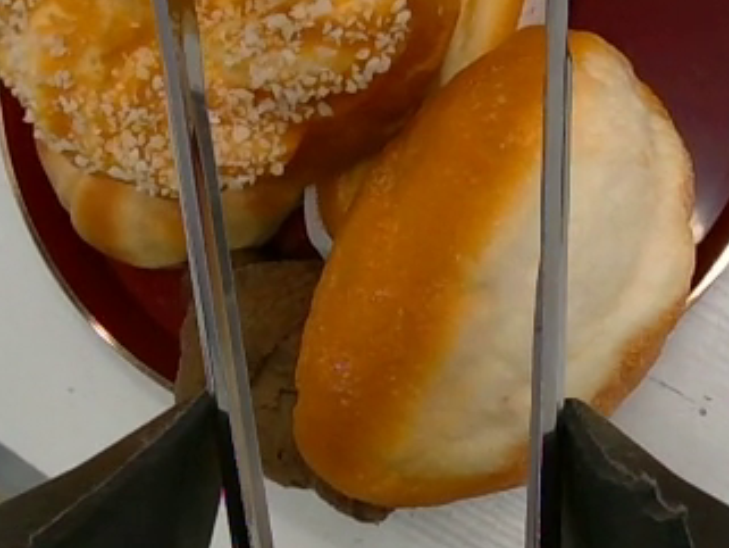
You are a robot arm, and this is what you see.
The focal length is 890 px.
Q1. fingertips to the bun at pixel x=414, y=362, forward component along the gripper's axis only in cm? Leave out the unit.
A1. 4.9

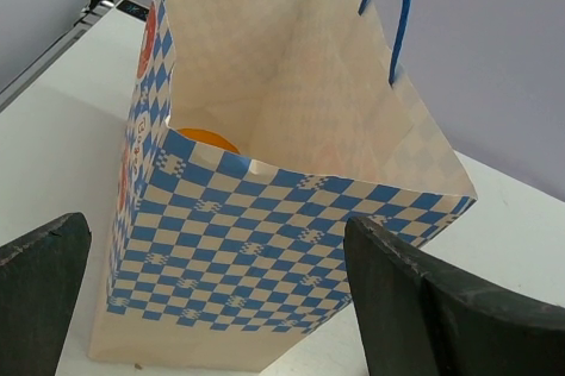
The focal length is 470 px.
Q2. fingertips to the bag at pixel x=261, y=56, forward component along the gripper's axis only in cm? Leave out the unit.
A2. 29.8

